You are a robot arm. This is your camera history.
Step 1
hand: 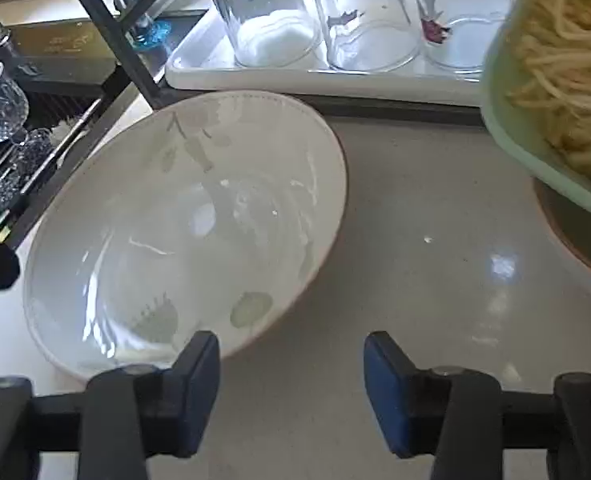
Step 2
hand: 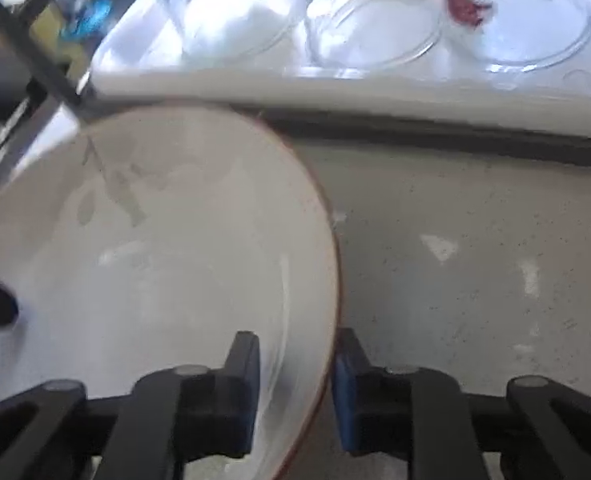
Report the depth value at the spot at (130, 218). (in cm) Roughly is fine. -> 22 cm
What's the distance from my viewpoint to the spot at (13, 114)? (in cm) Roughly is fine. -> 41 cm
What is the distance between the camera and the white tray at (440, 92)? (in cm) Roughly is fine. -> 22 cm
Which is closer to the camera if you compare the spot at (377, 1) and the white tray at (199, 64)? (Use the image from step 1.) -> the spot at (377, 1)
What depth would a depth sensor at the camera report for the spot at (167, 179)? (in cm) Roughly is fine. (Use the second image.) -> 22 cm
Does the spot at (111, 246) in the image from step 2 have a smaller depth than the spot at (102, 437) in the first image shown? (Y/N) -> N
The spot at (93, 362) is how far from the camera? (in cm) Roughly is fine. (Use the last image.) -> 20 cm
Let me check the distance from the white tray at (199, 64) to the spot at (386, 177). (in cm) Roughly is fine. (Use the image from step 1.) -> 18 cm
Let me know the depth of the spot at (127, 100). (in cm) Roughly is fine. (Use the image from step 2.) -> 30 cm
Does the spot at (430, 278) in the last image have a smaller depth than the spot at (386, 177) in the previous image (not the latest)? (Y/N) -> Y
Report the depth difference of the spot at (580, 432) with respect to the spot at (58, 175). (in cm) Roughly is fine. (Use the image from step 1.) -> -35 cm
